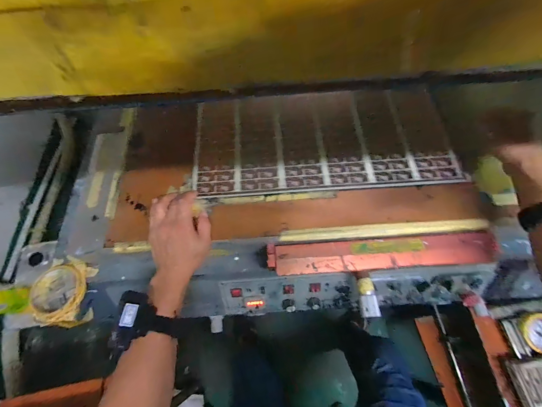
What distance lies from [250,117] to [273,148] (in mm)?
101

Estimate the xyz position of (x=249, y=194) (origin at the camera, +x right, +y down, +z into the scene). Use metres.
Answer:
(-0.040, -0.017, 0.481)

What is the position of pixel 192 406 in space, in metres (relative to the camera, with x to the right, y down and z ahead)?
(-0.314, 0.809, 1.022)

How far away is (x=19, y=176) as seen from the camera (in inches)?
51.51

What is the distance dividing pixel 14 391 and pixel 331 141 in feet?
5.126

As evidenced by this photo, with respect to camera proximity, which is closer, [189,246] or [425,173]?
[189,246]

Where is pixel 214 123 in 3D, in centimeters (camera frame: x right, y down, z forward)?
(-12.2, -17.2, 55.1)

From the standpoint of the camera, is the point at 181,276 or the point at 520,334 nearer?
the point at 181,276

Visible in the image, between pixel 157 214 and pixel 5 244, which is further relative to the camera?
pixel 5 244

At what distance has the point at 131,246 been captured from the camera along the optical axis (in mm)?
442

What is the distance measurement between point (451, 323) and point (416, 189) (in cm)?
67.7

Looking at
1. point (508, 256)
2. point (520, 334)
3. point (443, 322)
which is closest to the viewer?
point (508, 256)

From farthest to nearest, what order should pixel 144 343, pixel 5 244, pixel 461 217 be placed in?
pixel 5 244 > pixel 461 217 > pixel 144 343

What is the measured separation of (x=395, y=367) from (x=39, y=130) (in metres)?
2.067

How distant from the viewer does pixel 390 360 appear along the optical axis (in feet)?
3.314

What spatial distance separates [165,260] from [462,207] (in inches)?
20.35

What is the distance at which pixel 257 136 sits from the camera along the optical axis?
1.758 ft

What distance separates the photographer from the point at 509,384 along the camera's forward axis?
0.643 meters

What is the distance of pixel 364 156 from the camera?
503mm

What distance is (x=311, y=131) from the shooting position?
21.05 inches

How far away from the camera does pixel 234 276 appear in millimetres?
555

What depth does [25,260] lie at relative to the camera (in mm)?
757

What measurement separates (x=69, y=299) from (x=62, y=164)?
138.5 centimetres
